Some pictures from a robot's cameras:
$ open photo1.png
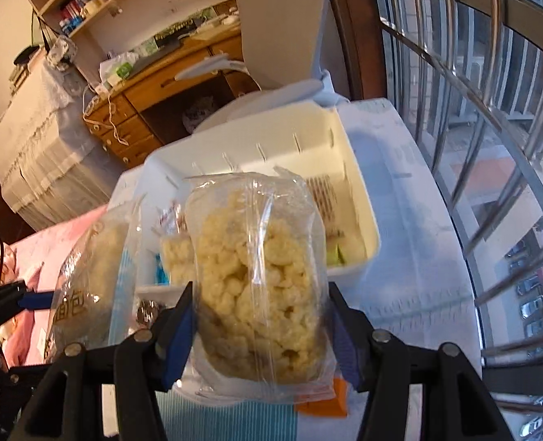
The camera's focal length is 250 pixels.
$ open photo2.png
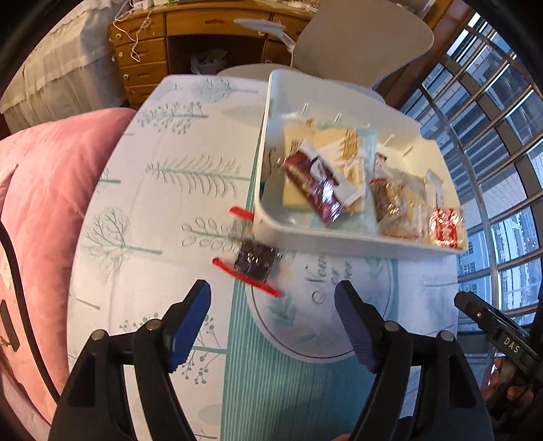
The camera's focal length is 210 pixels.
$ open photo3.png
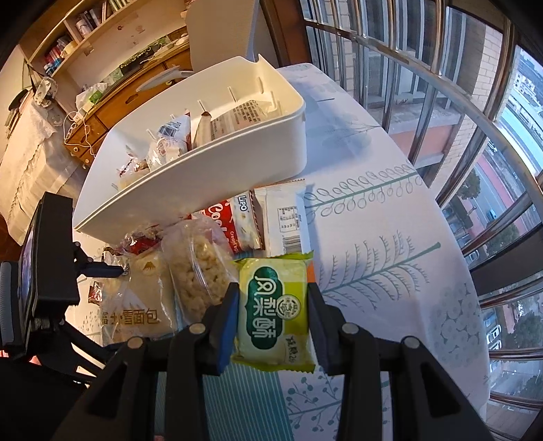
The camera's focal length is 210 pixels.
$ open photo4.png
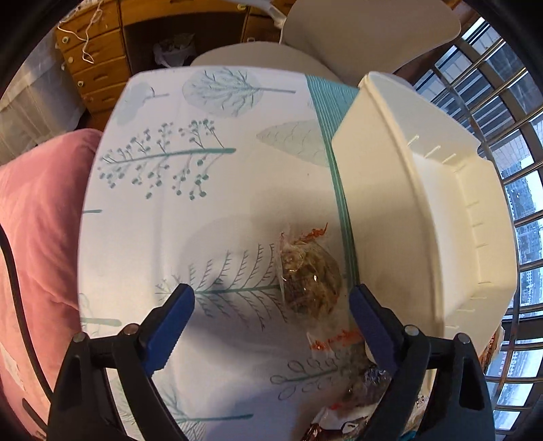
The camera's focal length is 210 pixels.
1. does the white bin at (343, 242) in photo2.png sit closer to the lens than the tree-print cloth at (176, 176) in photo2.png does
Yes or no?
Yes
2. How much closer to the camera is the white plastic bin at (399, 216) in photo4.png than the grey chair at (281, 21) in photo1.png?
435 mm
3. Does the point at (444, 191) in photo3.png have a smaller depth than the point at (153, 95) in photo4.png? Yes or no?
No
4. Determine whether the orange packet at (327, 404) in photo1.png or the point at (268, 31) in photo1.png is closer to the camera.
The orange packet at (327, 404) in photo1.png
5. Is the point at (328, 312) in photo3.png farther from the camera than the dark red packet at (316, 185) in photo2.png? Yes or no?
No
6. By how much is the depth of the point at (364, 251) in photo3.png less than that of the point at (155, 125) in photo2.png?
92 mm
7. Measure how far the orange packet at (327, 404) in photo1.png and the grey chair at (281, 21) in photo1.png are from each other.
821 mm
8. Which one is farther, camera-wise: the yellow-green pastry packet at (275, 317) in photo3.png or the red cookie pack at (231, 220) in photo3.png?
The red cookie pack
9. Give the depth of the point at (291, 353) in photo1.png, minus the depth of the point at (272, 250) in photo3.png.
-84 mm
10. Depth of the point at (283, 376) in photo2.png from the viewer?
194 mm
